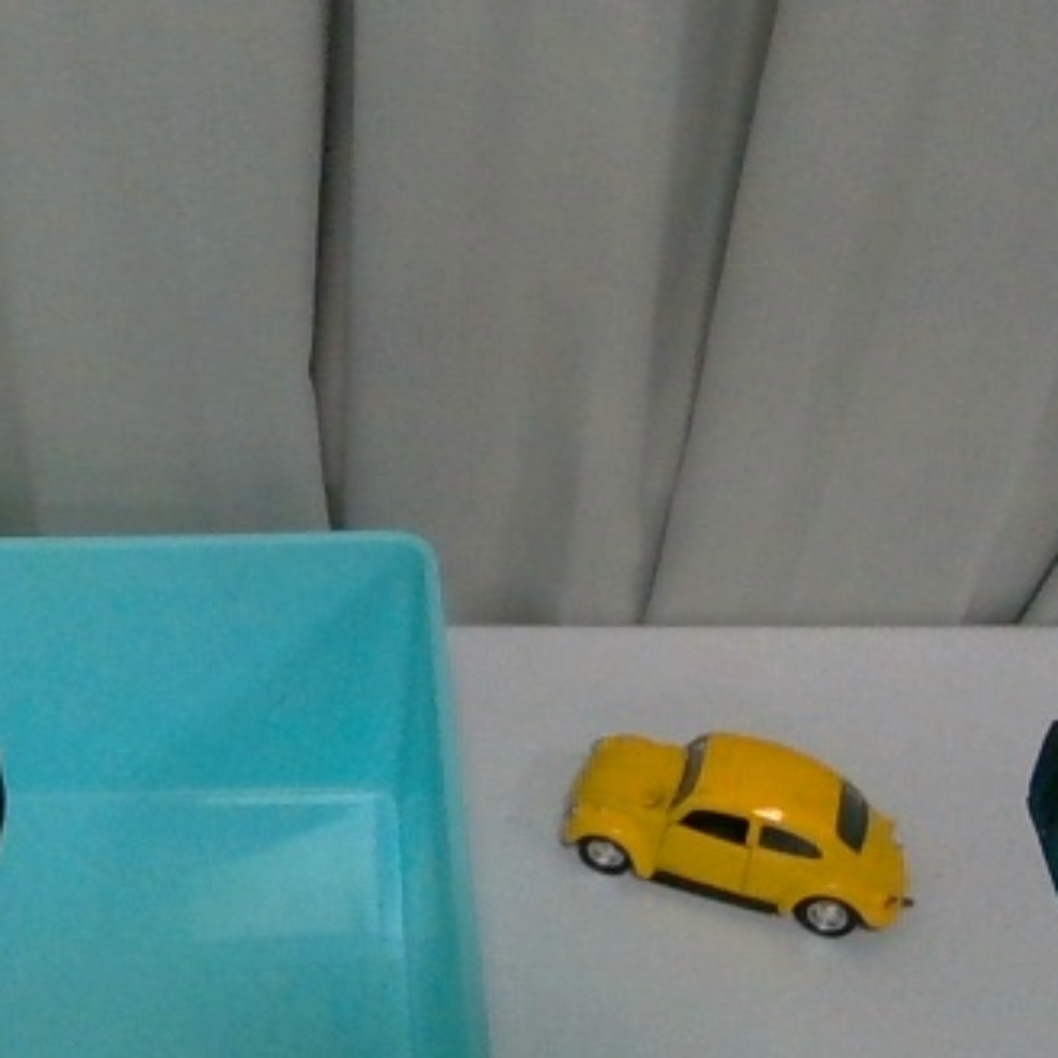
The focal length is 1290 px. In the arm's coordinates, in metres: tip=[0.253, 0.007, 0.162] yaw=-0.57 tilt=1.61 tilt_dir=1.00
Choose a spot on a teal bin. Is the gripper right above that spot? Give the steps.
Teal bin: pixel (442, 734)
Spot straight below the gripper: below the picture
Gap right in the picture ≈ 0.011 m
Gap up in the picture ≈ 0.174 m
Picture right, in the arm's axes = (cos(yaw), sin(yaw)) = (cos(-0.57), sin(-0.57)) = (0.842, -0.540)
Picture up, in the arm's axes = (-sin(yaw), cos(yaw)) = (0.540, 0.842)
Move = gap right × picture right + gap up × picture up = 0.011 × (0.842, -0.540) + 0.174 × (0.540, 0.842) = (0.103, 0.141) m
New position = tip + move = (0.253, 0.007) + (0.103, 0.141) = (0.356, 0.148) m
Distance to move = √(0.103² + 0.141²) = 0.175 m
Lined up (within 0.02 m)? 0.175 ≥ 0.02, so no
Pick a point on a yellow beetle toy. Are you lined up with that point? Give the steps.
Yellow beetle toy: pixel (744, 828)
Spot straight below the gripper: below the picture
Gap right in the picture ≈ 0.107 m
Gap up in the picture ≈ 0.212 m
Picture right, in the arm's axes = (cos(yaw), sin(yaw)) = (cos(-0.57), sin(-0.57)) = (0.842, -0.540)
Picture up, in the arm's axes = (-sin(yaw), cos(yaw)) = (0.540, 0.842)
Move = gap right × picture right + gap up × picture up = 0.107 × (0.842, -0.540) + 0.212 × (0.540, 0.842) = (0.205, 0.121) m
New position = tip + move = (0.253, 0.007) + (0.205, 0.121) = (0.458, 0.128) m
Distance to move = √(0.205² + 0.121²) = 0.238 m
Lined up (within 0.02 m)? 0.238 ≥ 0.02, so no
